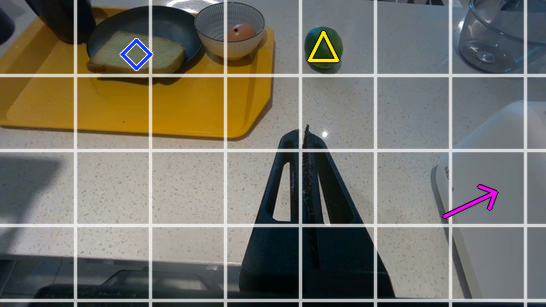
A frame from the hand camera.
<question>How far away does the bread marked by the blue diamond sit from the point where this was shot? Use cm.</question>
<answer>44.8 centimeters.</answer>
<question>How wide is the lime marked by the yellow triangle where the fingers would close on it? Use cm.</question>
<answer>6.6 centimeters.</answer>
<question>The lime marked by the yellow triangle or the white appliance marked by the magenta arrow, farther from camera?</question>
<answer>The lime.</answer>
